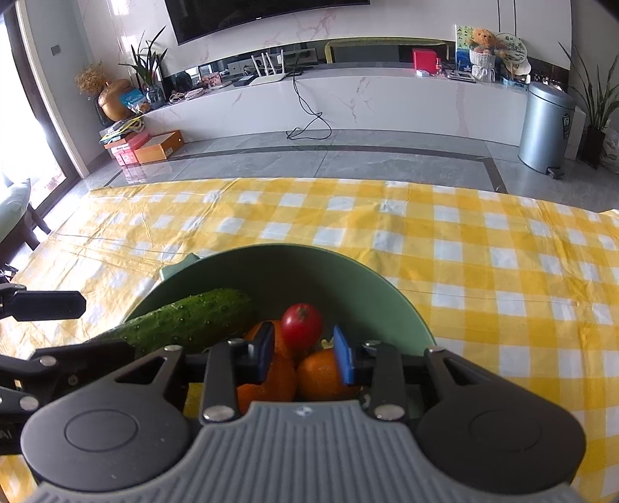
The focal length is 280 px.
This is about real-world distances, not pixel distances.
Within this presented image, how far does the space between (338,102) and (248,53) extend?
0.696 m

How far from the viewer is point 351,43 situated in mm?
1258

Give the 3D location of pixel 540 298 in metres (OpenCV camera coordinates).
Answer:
(0.216, 0.035, 0.200)

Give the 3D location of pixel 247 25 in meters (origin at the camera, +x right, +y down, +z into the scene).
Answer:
(-0.338, -1.386, 1.268)

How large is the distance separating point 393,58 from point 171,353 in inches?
67.56

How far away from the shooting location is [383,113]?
128.7 cm

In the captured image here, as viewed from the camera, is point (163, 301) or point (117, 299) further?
point (117, 299)

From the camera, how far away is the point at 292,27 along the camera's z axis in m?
1.236

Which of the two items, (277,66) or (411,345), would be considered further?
(277,66)

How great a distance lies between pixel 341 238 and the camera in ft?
0.969

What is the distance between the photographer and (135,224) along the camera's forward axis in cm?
39.3

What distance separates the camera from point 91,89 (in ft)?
5.012

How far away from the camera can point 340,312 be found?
0.191 m

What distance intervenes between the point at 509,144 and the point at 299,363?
5.194 ft

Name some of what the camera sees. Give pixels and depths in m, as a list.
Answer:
- checked tablecloth (484, 271): 0.235 m
- cucumber (190, 319): 0.161 m
- small red tomato (302, 327): 0.143 m
- green bowl (290, 250): 0.183 m

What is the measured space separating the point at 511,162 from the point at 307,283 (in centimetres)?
135.8

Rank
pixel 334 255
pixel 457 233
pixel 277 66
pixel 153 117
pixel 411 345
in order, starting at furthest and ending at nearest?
1. pixel 153 117
2. pixel 277 66
3. pixel 457 233
4. pixel 334 255
5. pixel 411 345

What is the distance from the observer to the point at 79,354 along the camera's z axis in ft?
0.294
